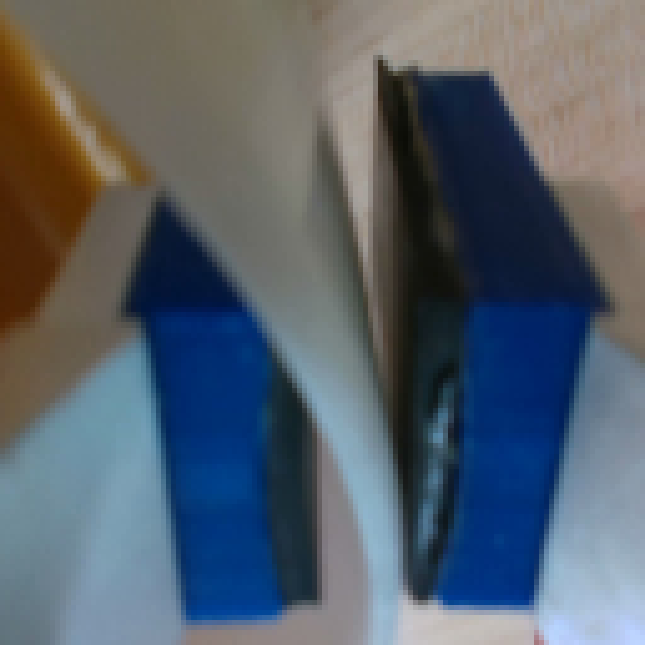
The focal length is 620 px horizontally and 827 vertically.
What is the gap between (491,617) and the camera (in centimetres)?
23.4
